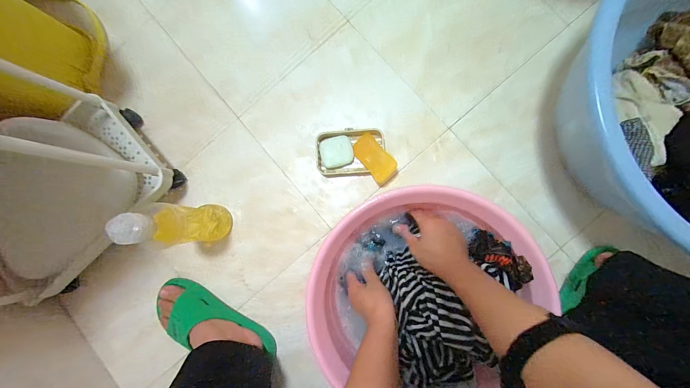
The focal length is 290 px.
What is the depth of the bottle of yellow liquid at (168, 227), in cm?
47.5
